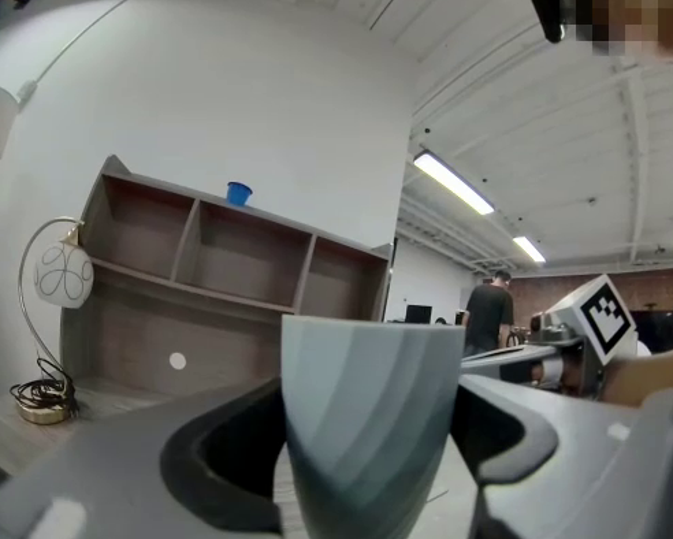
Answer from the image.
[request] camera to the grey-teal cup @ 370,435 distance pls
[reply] 6.7 cm.
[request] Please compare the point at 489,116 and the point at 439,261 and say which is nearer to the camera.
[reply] The point at 489,116.
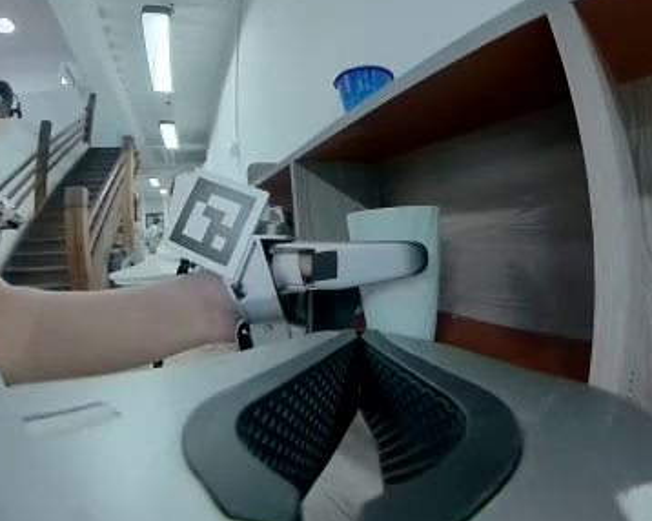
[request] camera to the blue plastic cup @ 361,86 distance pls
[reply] 25.2 cm.
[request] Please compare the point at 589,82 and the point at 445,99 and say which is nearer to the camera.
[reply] The point at 589,82.
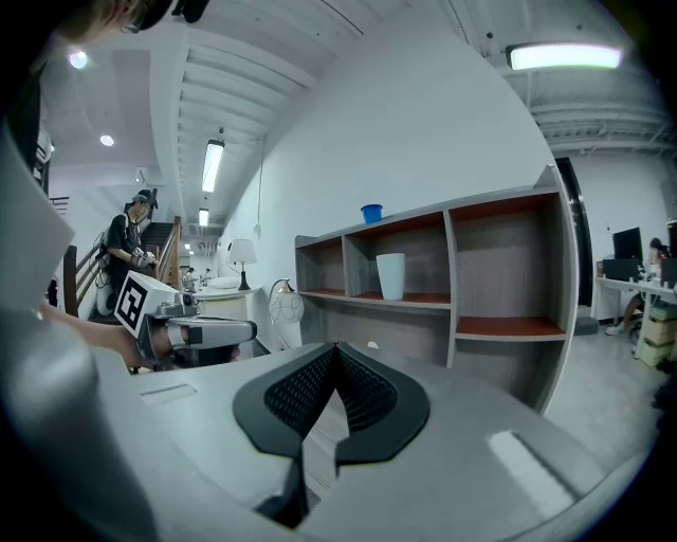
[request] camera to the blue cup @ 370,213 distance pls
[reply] 48.4 cm.
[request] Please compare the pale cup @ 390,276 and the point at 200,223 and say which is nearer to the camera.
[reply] The pale cup @ 390,276.
